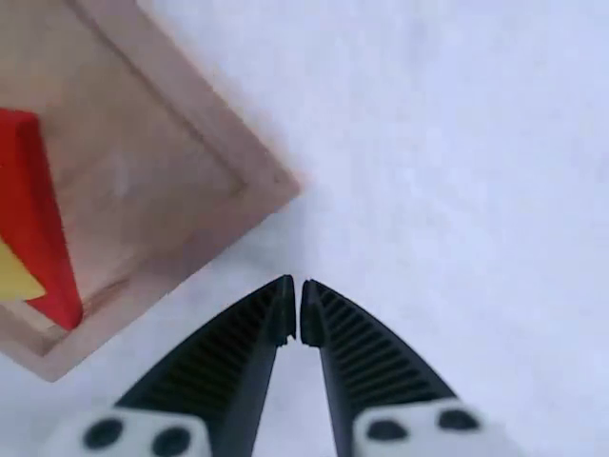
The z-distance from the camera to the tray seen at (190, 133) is 111 millimetres.
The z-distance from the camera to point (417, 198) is 118 millimetres.
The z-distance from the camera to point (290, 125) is 109 millimetres.
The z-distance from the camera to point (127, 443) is 71 millimetres.
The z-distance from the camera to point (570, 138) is 108 millimetres.
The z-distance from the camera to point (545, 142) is 109 millimetres.
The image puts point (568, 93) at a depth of 103 millimetres.
